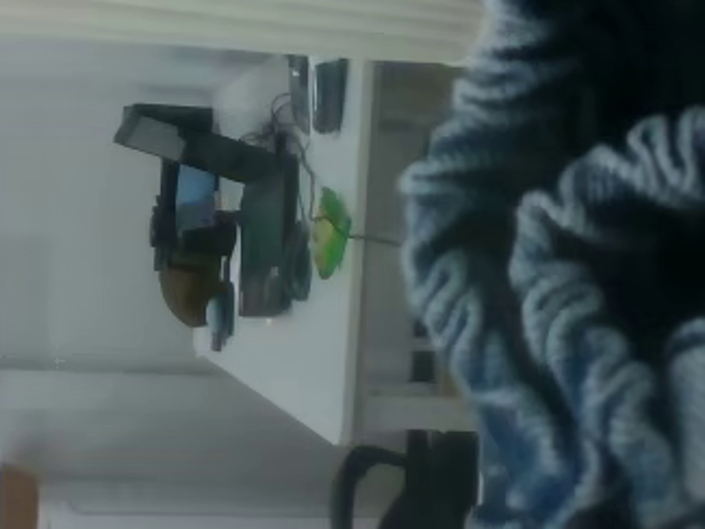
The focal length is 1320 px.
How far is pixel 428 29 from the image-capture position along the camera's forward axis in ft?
3.307

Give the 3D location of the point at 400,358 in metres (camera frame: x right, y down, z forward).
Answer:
(0.062, 0.123, 1.738)

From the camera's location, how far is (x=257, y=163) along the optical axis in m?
2.232

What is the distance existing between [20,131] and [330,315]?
1.429 metres

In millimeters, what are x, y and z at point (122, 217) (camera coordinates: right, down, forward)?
(-532, -109, 3027)

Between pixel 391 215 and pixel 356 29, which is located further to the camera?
pixel 391 215

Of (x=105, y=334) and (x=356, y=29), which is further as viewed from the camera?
(x=105, y=334)

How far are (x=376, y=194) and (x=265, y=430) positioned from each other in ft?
4.956

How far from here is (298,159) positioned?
1.979 meters

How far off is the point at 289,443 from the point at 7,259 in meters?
0.796

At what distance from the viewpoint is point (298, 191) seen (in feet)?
6.453

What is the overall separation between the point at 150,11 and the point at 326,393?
0.963 metres

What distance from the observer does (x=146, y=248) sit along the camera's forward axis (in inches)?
119.89

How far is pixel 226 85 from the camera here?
8.548ft

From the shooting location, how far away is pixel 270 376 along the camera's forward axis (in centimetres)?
213.7

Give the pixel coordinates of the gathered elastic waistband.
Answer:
(662, 220)

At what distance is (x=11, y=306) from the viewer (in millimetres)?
2987
